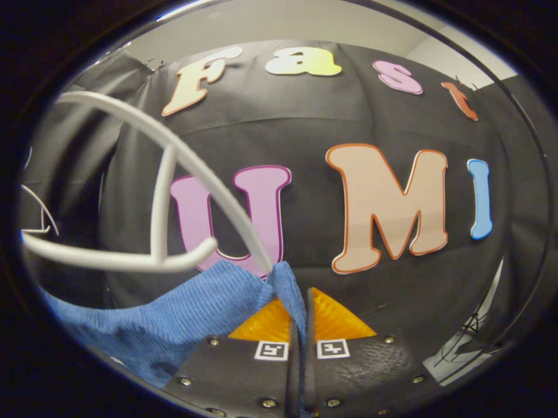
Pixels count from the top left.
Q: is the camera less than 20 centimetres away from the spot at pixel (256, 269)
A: Nope
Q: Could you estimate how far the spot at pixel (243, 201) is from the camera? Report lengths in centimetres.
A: About 37.4 centimetres from the camera.
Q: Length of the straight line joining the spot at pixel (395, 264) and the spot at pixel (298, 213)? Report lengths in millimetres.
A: It comes to 259 millimetres.
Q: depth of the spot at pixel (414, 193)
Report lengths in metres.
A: Somewhere near 0.343 metres.
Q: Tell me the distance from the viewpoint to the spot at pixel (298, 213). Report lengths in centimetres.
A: It's about 36.0 centimetres away.
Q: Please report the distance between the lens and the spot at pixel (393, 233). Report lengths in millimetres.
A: The camera is 343 millimetres from the spot at pixel (393, 233).
